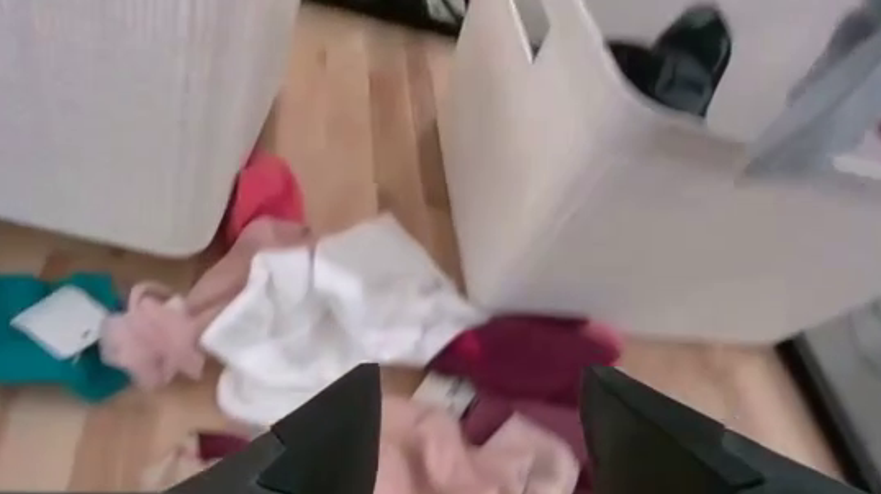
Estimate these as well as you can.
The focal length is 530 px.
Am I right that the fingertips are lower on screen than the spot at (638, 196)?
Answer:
Yes.
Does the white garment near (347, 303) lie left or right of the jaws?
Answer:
Left.
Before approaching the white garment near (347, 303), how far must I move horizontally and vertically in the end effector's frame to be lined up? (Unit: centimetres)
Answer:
Left by 6.0 cm / down by 6.5 cm.
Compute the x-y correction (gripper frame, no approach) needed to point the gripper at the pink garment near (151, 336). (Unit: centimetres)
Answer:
Left by 15.7 cm / down by 6.2 cm.
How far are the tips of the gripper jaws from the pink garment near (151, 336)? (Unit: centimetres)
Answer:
23.2 cm.
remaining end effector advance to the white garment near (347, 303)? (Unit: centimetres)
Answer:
21.6 cm.
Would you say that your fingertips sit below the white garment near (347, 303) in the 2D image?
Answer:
Yes.
